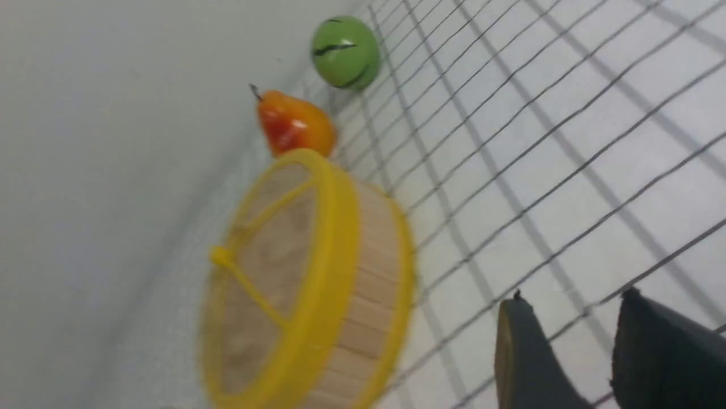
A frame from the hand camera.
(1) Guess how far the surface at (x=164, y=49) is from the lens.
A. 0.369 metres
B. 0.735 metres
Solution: B
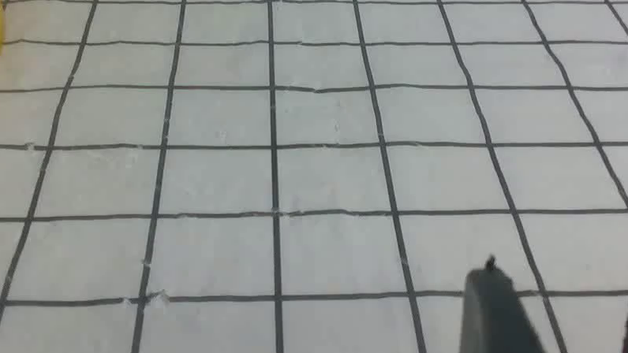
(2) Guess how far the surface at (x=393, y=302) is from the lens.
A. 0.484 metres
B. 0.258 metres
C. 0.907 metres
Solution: B
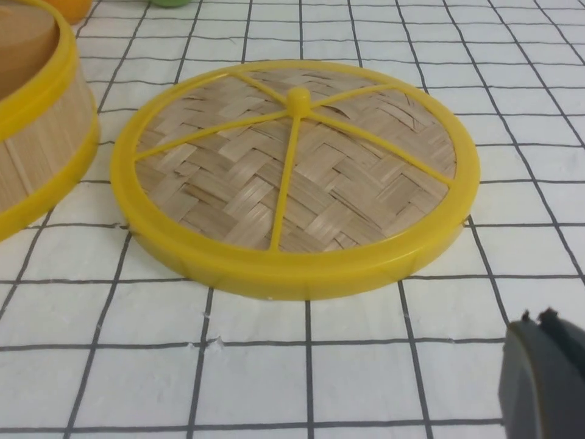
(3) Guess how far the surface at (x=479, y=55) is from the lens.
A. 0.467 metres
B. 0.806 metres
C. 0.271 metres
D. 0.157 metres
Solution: A
